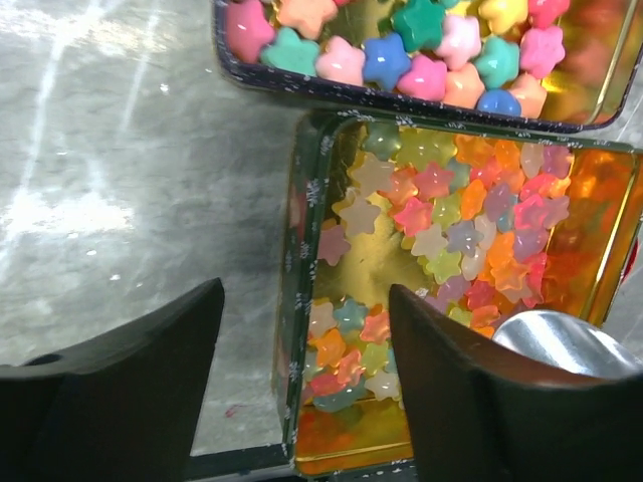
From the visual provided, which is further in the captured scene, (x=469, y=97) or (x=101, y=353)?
(x=469, y=97)

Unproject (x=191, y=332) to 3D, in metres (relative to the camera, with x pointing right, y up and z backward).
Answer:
(-0.037, -0.026, -0.113)

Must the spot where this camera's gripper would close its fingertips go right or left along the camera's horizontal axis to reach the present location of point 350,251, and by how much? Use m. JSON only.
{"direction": "right", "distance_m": 0.022}

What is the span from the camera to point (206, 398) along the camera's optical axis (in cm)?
22.1

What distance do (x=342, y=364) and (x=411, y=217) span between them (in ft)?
0.30

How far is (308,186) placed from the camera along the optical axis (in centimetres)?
15.0

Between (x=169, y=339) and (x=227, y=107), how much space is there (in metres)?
0.12

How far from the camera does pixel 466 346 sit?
0.09 meters

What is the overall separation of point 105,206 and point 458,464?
168 millimetres

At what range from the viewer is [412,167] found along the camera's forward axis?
7.77 inches

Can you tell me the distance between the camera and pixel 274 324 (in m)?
0.22

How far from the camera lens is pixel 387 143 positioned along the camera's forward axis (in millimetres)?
189

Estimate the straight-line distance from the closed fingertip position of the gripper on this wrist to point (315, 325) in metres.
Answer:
0.07

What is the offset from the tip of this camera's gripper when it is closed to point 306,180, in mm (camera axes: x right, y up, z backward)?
(1, 42, -5)

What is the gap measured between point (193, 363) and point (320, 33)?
0.447 feet

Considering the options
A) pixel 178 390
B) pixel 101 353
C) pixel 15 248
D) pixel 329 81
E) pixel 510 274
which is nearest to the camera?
pixel 101 353

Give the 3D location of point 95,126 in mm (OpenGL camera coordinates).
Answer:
(-94, 49, -163)

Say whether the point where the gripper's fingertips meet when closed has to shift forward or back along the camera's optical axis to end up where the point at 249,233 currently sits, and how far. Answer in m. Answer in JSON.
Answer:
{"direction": "forward", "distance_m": 0.047}

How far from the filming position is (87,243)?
0.18 metres

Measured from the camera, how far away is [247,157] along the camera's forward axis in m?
0.18

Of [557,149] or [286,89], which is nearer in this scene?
[286,89]

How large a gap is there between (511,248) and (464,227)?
1.48 inches

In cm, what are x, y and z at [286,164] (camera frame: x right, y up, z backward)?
(-1.6, 3.8, -19.0)

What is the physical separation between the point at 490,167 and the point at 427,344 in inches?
5.83

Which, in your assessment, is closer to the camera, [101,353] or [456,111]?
[101,353]

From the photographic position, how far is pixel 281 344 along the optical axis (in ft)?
0.64

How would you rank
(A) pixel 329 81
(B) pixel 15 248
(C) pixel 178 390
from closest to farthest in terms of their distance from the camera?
(C) pixel 178 390 < (A) pixel 329 81 < (B) pixel 15 248
